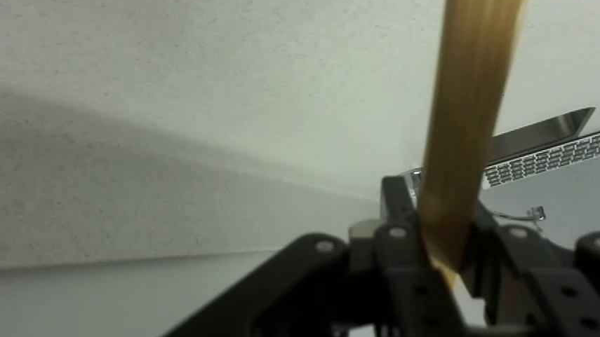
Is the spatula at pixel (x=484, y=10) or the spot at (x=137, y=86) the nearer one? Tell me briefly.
It looks like the spatula at pixel (x=484, y=10) is nearer.
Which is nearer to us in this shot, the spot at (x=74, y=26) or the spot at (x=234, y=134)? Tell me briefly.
The spot at (x=74, y=26) is in front.
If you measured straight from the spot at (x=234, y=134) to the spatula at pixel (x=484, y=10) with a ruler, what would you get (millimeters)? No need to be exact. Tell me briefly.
About 422 mm, straight-line.
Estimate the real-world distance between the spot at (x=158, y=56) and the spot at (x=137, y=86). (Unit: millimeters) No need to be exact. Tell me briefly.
Best guess: 44 mm.
